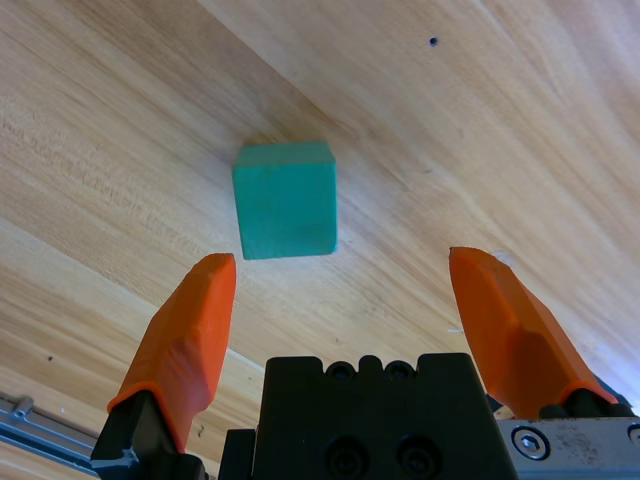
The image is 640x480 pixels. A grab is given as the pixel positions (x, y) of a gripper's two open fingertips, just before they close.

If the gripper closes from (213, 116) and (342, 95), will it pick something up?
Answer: No

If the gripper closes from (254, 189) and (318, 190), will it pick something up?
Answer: No

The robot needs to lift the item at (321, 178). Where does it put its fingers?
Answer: [[220, 193], [352, 186]]

